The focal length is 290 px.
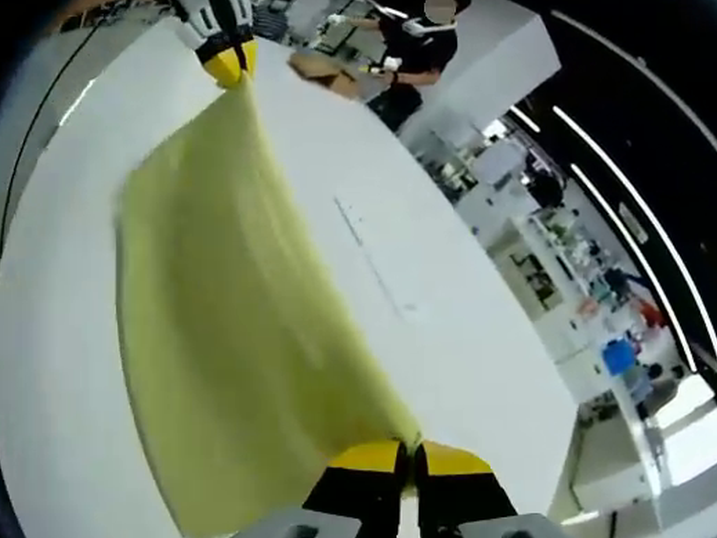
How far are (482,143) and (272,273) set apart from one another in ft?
9.129

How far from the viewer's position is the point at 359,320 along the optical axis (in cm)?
38.9

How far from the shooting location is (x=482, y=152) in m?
2.259

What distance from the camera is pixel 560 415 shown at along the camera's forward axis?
1.735 feet

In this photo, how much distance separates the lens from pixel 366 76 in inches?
50.97

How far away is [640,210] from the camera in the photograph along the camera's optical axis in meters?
3.355

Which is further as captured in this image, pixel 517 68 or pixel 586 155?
pixel 586 155

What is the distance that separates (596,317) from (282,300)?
234.6cm

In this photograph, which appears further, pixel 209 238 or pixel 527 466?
pixel 527 466

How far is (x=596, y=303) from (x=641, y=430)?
1.350 meters

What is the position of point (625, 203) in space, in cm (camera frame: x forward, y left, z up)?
(359.7, -471.3, 139.9)

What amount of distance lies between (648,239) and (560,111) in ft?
9.342

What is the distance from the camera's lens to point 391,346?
1.273ft

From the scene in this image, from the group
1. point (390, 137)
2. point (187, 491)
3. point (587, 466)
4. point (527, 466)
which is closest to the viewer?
point (187, 491)

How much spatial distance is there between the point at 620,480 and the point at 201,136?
3.112m

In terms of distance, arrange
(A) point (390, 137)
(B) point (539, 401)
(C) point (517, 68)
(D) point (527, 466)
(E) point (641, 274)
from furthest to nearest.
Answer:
(E) point (641, 274) → (C) point (517, 68) → (A) point (390, 137) → (B) point (539, 401) → (D) point (527, 466)

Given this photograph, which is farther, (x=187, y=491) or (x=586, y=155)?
(x=586, y=155)

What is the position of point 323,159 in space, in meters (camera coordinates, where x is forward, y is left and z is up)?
(0.635, 0.084, 0.249)

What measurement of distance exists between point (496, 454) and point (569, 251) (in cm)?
532.3

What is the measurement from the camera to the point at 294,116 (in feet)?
2.326

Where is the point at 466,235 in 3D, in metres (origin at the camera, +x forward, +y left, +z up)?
(0.890, -0.340, 0.111)

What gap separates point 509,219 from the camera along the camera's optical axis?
214.2cm

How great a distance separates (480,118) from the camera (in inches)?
112.87
